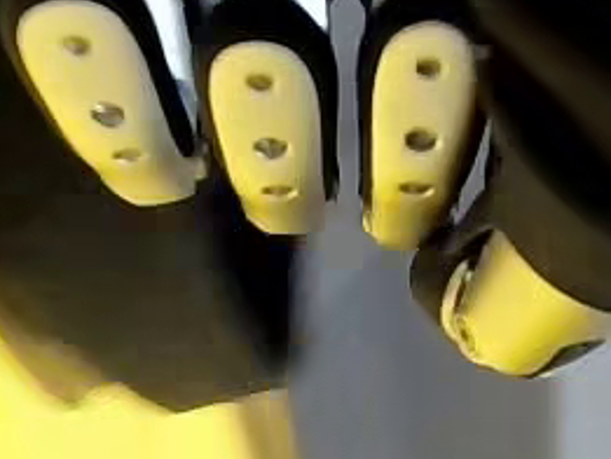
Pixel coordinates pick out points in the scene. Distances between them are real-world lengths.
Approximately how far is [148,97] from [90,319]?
64mm

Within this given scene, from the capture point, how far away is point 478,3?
6.9 centimetres

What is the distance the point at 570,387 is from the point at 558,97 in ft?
2.625

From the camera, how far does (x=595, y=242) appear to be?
0.072 m

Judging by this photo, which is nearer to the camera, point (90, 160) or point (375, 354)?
point (90, 160)

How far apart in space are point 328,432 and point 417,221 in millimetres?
710

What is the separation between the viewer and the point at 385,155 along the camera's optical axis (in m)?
0.095

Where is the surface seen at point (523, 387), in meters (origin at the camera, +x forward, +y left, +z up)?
(0.786, -0.255, -0.183)

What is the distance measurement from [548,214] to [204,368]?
11.0cm

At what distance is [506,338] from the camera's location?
102 mm

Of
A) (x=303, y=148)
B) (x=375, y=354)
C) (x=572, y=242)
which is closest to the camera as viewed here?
(x=572, y=242)

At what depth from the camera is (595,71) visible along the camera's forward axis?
0.062m

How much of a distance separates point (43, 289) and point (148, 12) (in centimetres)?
7.0

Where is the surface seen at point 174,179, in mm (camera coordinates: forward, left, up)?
(116, 20, 8)

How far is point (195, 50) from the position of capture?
0.096 m

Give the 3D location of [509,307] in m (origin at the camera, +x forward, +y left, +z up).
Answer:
(0.094, -0.028, -0.011)

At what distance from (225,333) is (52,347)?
3.6 cm

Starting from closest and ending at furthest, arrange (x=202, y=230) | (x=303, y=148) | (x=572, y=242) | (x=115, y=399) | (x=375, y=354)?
(x=572, y=242), (x=303, y=148), (x=202, y=230), (x=115, y=399), (x=375, y=354)

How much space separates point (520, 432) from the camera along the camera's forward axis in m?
0.791

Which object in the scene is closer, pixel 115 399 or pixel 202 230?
pixel 202 230

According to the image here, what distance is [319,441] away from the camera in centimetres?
78.0

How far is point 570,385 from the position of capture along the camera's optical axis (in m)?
0.788

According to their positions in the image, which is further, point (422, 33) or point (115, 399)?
point (115, 399)
